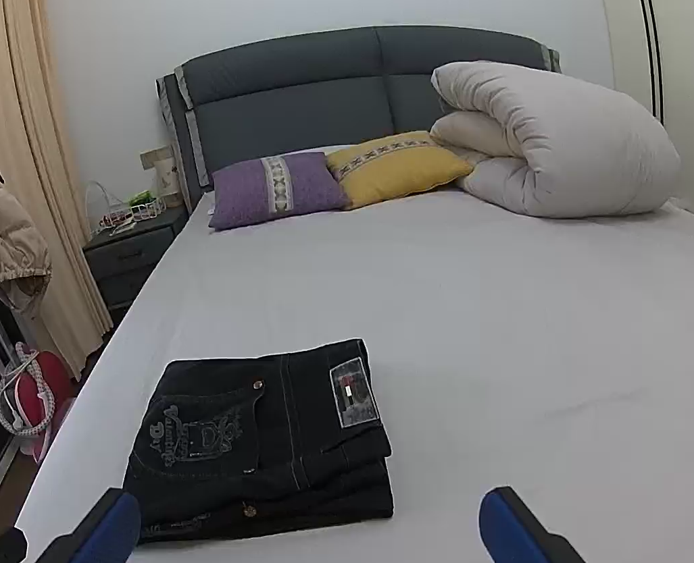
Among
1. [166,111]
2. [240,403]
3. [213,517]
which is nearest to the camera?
[213,517]

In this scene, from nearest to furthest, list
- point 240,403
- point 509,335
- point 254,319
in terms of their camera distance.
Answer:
point 240,403
point 509,335
point 254,319

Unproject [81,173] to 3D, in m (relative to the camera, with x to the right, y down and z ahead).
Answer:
(-1.326, -0.631, 1.786)

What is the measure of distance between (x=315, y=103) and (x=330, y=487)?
5.913ft

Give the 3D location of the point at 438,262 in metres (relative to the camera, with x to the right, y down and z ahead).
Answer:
(0.173, -0.039, 0.776)

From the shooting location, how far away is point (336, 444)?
0.33 meters

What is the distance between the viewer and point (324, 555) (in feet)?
0.87

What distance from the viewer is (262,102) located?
1762 mm

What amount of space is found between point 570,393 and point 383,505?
261mm

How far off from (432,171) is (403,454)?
3.432 feet

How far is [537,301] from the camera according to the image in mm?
608

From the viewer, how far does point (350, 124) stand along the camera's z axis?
184.9 cm

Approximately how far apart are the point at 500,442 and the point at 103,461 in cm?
43.0

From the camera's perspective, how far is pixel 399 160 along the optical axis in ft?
4.18

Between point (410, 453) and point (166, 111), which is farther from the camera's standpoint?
point (166, 111)

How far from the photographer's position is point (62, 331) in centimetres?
137.2

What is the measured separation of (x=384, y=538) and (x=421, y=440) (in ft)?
0.38

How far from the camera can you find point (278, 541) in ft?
0.92

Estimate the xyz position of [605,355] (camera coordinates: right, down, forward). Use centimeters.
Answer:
(34.3, 7.8, 46.6)

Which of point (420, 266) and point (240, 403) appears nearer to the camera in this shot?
point (240, 403)

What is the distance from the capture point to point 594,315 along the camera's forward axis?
1.822 ft

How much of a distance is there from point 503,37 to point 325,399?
2.10 metres
